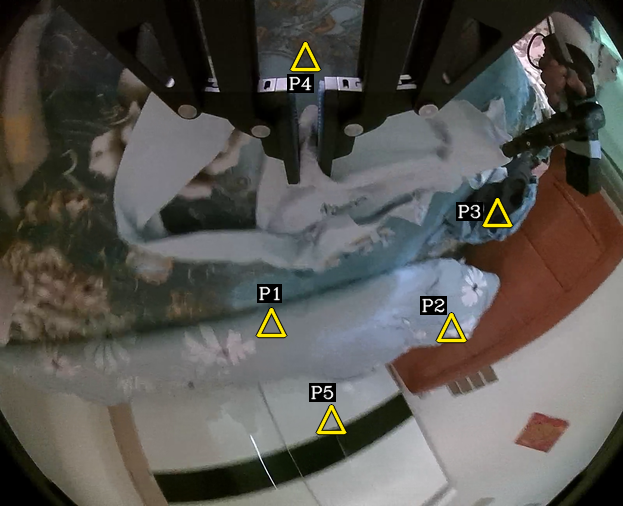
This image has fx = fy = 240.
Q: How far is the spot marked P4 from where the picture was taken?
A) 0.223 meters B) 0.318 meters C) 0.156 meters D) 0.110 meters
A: C
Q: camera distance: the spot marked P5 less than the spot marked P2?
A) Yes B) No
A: B
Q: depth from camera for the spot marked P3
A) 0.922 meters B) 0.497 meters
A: B
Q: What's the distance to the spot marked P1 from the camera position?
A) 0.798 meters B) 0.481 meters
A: B
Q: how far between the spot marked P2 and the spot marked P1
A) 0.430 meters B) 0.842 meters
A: B
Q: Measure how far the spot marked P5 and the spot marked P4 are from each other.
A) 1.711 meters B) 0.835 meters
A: A
